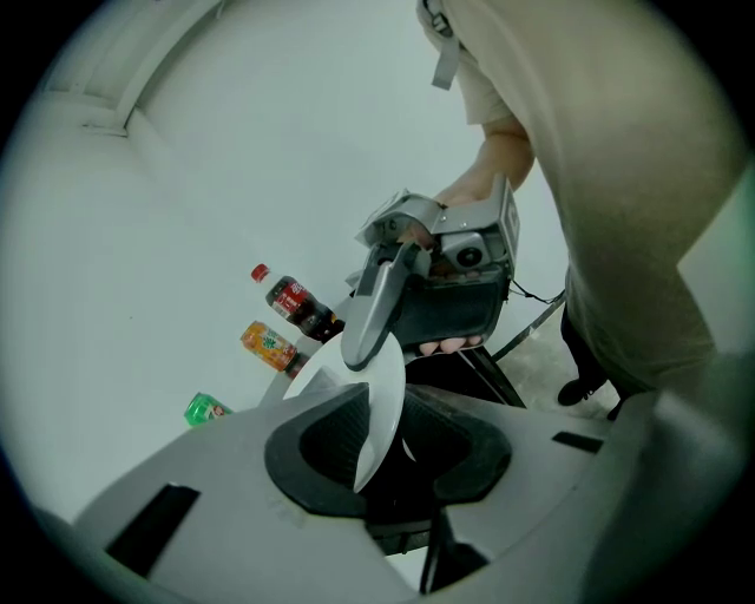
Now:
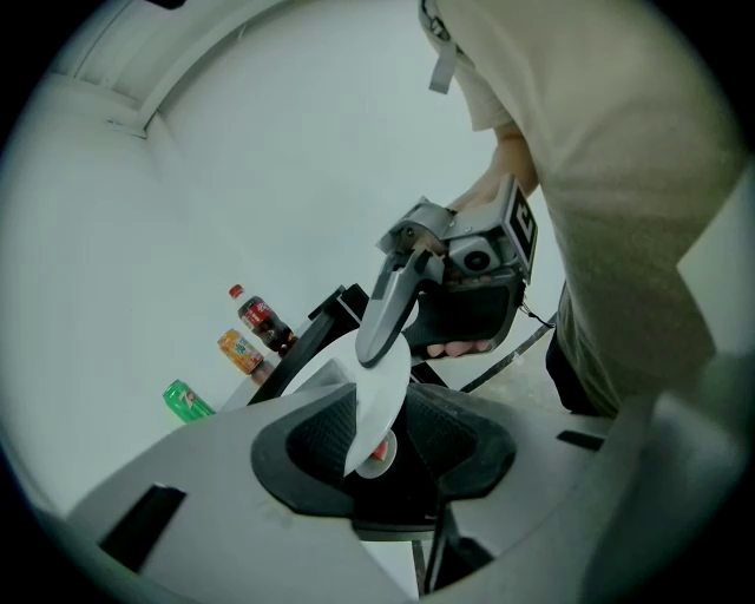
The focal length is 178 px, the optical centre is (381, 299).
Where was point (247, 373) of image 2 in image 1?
[280, 370]
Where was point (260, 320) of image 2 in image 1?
[297, 304]
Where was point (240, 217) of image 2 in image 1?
[242, 198]
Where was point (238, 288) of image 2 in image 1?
[263, 268]
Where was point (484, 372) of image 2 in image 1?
[508, 342]
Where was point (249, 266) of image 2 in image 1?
[258, 251]
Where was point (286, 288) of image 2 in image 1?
[302, 270]
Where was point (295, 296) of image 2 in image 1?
[313, 278]
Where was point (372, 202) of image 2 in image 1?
[390, 168]
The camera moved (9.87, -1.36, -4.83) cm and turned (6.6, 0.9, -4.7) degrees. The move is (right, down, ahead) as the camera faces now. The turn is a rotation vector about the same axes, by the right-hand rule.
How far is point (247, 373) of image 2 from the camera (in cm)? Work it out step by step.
Match in image 1: (280, 370)
Lens distortion: too large to triangulate
Depth by eye ≈ 35.8 cm
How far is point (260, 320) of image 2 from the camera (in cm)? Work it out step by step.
Match in image 1: (297, 304)
Lens distortion: too large to triangulate
Depth by eye ≈ 30.7 cm
